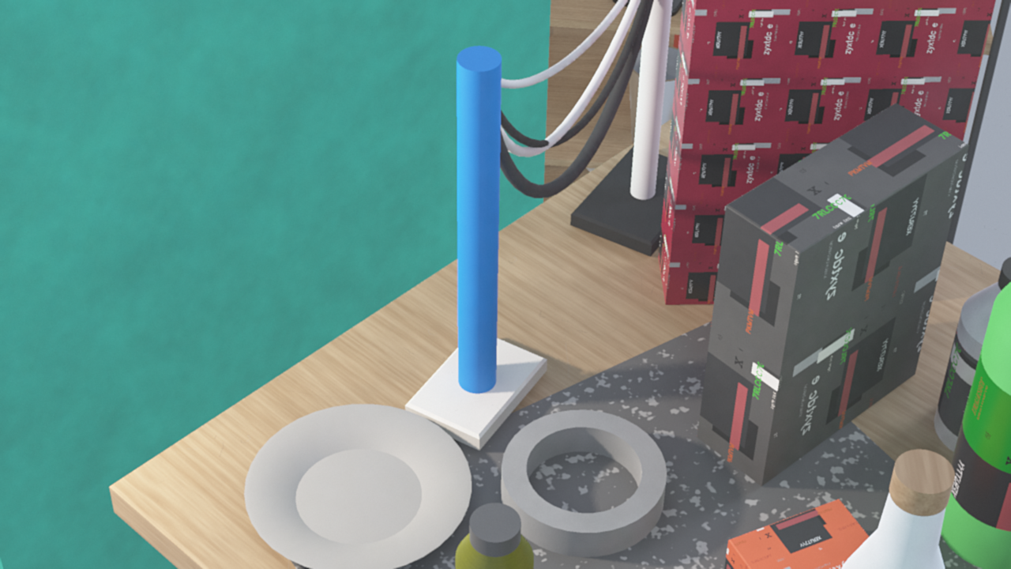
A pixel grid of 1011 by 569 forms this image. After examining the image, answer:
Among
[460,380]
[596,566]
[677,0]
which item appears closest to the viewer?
[596,566]

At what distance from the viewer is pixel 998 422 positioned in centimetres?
107.1

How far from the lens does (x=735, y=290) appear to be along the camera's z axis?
112.2cm

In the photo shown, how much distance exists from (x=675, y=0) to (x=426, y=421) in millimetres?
920

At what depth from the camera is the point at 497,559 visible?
103.6 centimetres

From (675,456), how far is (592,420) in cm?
6.3

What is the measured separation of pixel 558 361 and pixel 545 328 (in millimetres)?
36

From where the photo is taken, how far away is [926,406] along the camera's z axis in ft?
4.121

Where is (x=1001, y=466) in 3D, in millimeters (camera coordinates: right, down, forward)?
(301, 111, 1088)

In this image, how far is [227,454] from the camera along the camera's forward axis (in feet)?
3.978

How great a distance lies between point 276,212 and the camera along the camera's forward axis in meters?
1.465

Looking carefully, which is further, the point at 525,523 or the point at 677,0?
the point at 677,0

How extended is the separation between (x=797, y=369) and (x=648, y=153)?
0.286 metres

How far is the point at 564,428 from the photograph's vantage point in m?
1.201

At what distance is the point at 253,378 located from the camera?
1553mm

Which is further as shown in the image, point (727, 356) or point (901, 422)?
point (901, 422)

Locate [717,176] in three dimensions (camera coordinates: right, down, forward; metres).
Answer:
(0.148, -0.075, 1.250)
